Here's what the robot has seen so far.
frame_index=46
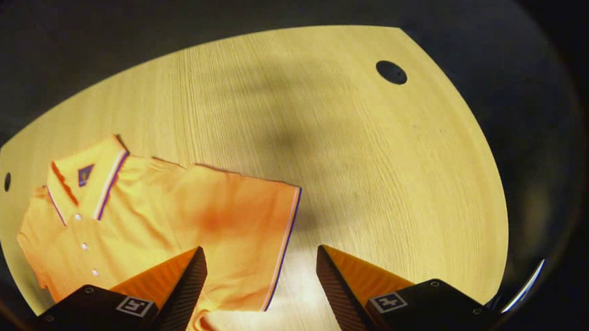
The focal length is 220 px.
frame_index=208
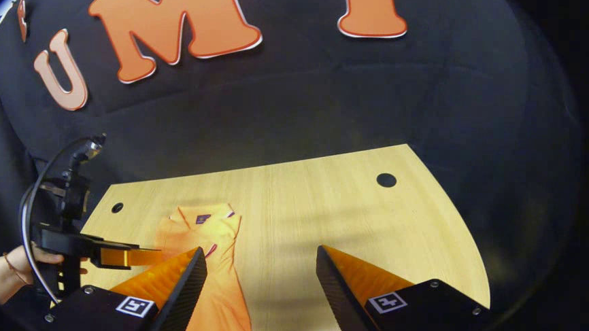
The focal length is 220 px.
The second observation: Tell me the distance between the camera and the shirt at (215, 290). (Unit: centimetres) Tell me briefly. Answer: The shirt at (215, 290) sits about 32.4 cm away.
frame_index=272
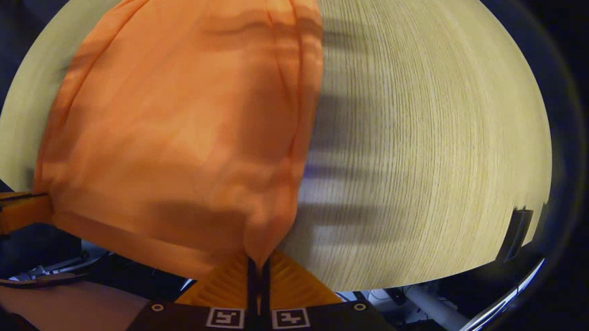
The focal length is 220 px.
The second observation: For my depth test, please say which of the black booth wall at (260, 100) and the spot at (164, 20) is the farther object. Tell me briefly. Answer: Probably the black booth wall at (260, 100).
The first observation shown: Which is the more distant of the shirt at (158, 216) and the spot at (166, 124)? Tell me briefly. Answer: Farther: the spot at (166, 124)
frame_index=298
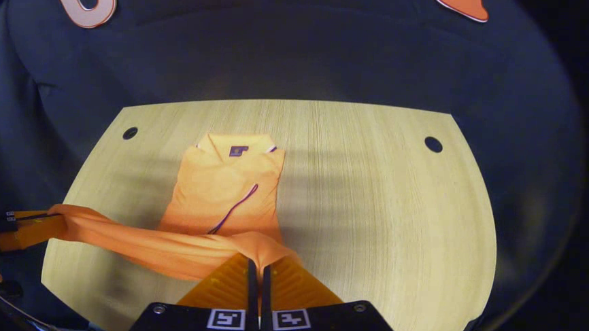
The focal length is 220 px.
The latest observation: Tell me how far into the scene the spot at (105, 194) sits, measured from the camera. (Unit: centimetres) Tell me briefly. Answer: 36.8 cm, roughly.
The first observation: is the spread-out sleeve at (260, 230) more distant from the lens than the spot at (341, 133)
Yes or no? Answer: no
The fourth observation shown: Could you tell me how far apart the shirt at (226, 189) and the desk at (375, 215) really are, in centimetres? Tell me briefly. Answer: That's roughly 27.9 cm.
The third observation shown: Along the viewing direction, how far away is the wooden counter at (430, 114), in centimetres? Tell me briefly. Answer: Looks like 14.6 cm.
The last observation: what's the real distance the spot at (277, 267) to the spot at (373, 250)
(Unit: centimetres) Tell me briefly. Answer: Somewhere around 26.5 cm.
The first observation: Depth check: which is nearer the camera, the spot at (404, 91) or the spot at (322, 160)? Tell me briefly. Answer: Looks like the spot at (322, 160).
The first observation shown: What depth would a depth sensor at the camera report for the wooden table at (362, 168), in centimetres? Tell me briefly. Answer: 22.6 cm or so.
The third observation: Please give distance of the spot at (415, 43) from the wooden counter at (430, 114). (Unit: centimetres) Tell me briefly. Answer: 8.0 cm
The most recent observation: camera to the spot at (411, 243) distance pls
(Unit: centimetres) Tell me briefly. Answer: Roughly 32.2 cm from the viewpoint.
